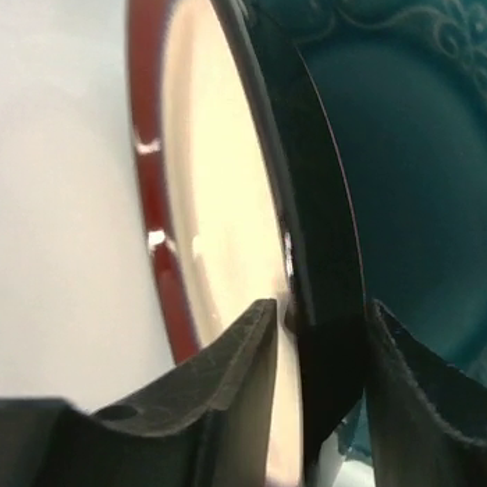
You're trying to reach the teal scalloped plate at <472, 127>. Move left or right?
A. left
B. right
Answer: B.
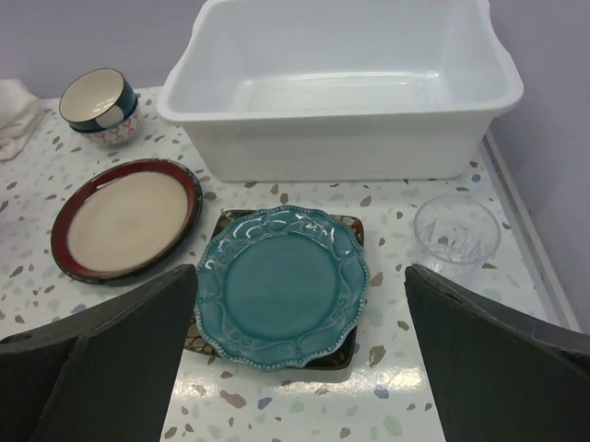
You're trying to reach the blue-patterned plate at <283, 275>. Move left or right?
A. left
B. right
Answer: A.
